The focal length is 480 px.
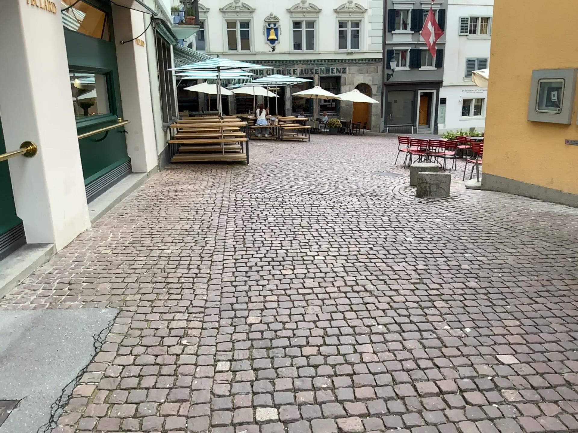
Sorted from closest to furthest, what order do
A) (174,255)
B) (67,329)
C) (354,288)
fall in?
(67,329), (354,288), (174,255)

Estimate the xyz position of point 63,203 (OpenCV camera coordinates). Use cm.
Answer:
(-213, -13, 463)

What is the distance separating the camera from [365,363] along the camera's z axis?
268 centimetres

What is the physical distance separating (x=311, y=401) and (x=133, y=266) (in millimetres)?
2363

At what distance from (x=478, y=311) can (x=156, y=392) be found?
2183mm

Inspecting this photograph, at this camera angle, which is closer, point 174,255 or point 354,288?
point 354,288

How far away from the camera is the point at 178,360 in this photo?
272 cm

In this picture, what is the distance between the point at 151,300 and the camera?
138 inches

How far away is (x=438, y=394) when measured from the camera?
238 centimetres

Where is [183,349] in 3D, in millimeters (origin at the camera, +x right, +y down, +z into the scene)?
(-598, 786, 2840)

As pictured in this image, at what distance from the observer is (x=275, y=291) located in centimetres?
369

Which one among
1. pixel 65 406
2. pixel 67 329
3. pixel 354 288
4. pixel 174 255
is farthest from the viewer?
pixel 174 255

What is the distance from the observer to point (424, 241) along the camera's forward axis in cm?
493

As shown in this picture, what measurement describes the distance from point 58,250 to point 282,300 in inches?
93.1

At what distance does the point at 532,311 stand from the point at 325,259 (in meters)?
1.75

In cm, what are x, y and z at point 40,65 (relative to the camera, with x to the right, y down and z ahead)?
(-222, -138, 438)

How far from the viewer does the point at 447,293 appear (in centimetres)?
361

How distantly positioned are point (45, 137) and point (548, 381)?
434cm

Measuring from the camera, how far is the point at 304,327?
10.2ft

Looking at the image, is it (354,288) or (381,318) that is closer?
(381,318)

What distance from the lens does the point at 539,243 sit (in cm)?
488

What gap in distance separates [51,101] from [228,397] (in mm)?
3505
